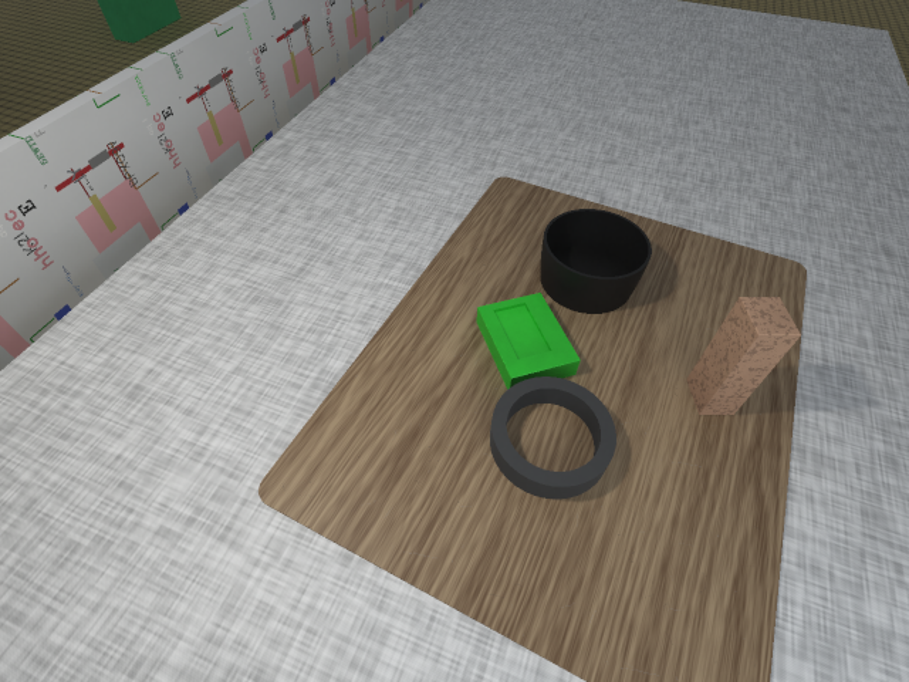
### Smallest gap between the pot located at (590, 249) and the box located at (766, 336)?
9.5 centimeters

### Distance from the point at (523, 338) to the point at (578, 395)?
7.7 centimeters

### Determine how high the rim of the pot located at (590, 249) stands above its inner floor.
4.6 centimeters

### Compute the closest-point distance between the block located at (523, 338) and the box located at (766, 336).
10.2 centimeters

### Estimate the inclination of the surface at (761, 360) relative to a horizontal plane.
90 degrees

